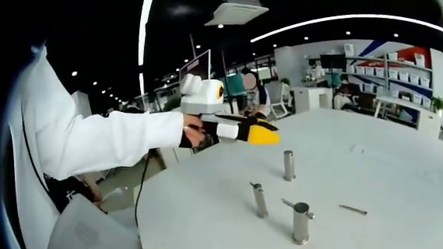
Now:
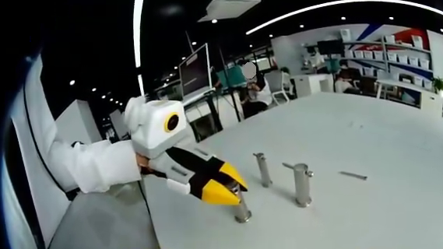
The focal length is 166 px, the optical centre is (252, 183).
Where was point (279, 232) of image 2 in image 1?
out of view
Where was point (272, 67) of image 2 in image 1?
[272, 77]
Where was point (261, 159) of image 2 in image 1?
[259, 191]
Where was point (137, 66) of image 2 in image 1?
[139, 64]
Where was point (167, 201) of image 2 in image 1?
[157, 219]
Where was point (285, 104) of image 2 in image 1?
[283, 118]
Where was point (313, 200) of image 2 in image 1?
[310, 237]
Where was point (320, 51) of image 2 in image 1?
[322, 65]
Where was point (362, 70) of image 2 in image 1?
[362, 86]
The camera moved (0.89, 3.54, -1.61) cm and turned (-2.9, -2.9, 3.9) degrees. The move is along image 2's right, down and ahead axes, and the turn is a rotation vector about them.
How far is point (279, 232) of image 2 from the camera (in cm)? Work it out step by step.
Match in image 1: out of view, so can't triangulate
Estimated depth ≈ 21.2 cm
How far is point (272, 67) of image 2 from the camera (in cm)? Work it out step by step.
Match in image 1: (272, 77)
Lens distortion: too large to triangulate
Estimated depth ≈ 457.4 cm
